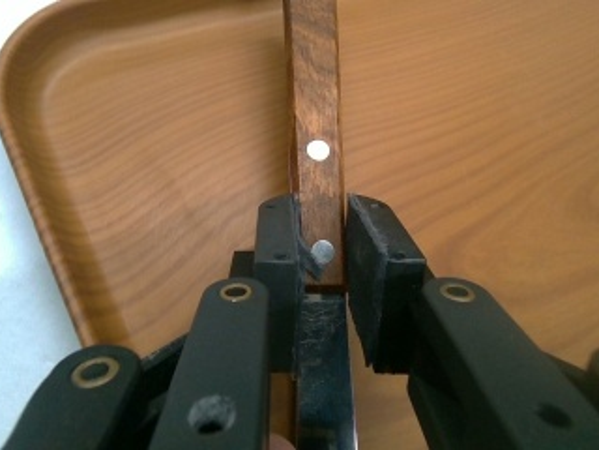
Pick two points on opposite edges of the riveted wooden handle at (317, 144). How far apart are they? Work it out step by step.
Physical span ≈ 1.1 cm
Edge pixels: (293, 146), (340, 144)
Span in the image = sqrt((340 - 293)^2 + (146 - 144)^2) = 47 px
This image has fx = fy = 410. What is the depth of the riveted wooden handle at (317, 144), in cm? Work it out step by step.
Distance = focal length * physical span / span in the image = 410 * 1.1 / 47 = 9.6 cm
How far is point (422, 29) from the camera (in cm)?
16.2
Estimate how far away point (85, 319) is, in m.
0.09
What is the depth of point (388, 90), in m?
0.15
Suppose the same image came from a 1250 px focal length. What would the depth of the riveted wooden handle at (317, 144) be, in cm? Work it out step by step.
Distance = focal length * physical span / span in the image = 1250 * 1.1 / 47 = 29.3 cm
